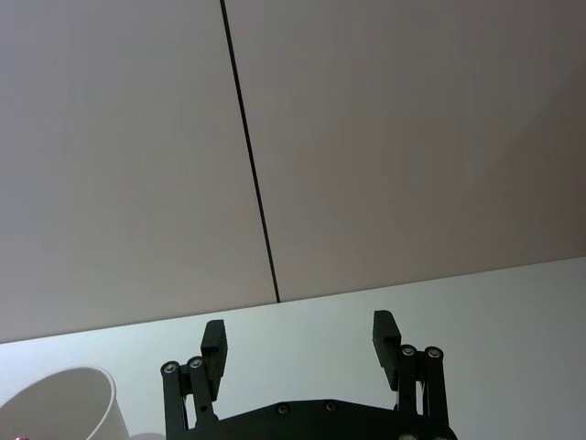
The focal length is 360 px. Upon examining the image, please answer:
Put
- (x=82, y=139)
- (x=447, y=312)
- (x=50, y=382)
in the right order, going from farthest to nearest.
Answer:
(x=447, y=312), (x=82, y=139), (x=50, y=382)

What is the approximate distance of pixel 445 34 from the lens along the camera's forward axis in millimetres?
360

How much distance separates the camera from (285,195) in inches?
16.95

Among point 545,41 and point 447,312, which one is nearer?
point 545,41

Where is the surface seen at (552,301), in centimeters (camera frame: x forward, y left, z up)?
(44.5, -32.6, -10.1)

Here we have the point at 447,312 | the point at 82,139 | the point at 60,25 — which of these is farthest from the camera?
the point at 447,312

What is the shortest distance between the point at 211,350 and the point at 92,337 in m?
0.42

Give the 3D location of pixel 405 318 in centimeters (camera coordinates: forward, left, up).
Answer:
(44.5, -14.1, -12.2)

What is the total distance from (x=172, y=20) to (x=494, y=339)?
47.8 cm

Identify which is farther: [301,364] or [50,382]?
[301,364]

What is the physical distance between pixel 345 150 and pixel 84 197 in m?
0.31

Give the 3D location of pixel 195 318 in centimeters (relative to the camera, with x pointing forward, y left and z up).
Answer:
(49.7, 13.2, -13.6)

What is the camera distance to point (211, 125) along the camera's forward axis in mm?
389

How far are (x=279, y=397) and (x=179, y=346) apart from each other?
157 mm

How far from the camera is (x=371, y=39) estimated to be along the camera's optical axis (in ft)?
1.18

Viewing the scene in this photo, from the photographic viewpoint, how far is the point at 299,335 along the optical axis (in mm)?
441

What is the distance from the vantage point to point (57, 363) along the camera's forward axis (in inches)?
17.76

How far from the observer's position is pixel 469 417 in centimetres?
33.2

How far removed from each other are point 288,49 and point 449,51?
0.541 feet

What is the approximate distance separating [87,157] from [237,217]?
0.18 metres

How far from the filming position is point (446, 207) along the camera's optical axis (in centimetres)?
44.9

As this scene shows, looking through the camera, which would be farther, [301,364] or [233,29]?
[301,364]

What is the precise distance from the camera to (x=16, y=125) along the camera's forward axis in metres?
0.38
